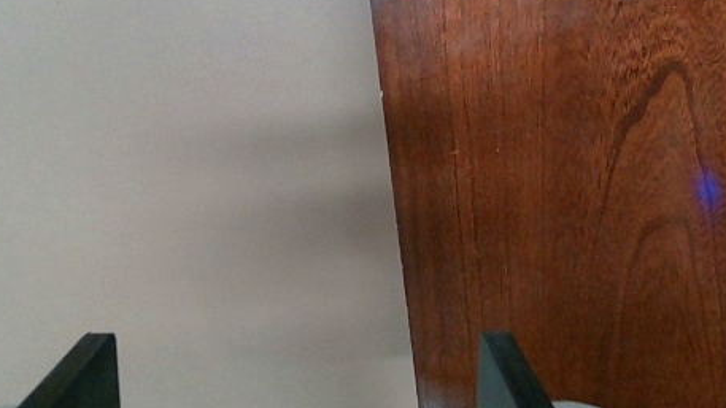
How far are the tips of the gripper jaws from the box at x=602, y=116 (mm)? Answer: Approx. 242 millimeters.
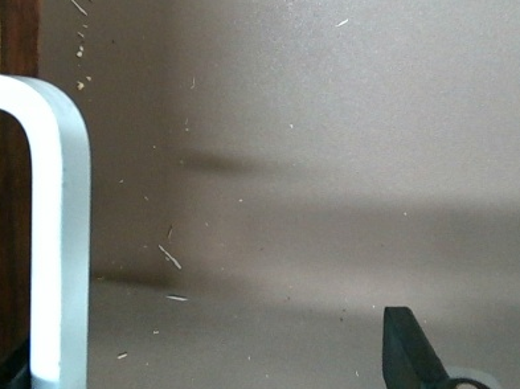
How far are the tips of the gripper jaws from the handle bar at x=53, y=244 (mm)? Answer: Approx. 74 millimeters.
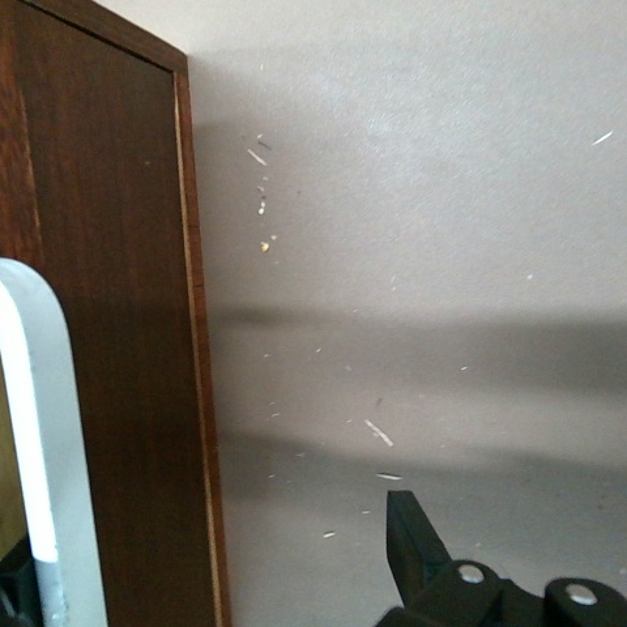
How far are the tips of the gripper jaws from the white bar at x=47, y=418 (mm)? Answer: Approx. 75 millimeters.
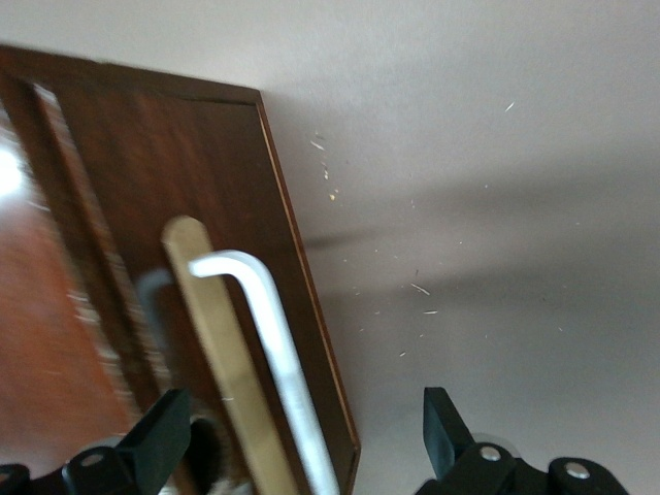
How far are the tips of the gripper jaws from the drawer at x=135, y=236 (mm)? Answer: Approx. 96 millimeters.
